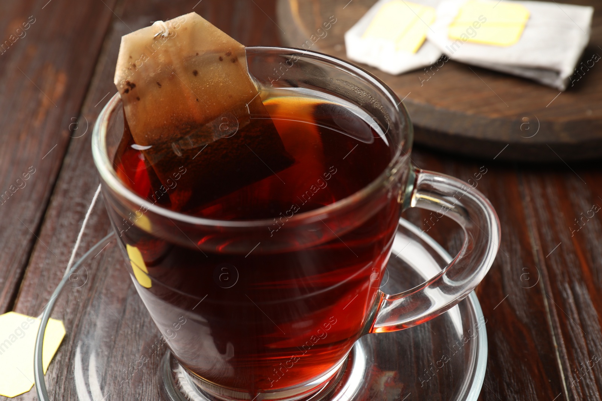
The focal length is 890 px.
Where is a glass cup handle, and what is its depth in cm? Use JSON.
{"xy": [459, 267], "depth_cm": 24.2}
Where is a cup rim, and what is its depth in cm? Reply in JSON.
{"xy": [248, 223], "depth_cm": 19.5}
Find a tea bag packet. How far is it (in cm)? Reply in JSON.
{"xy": [195, 110], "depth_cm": 23.2}
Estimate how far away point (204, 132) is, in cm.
23.4
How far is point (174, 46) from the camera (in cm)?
22.5
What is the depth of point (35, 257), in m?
0.317
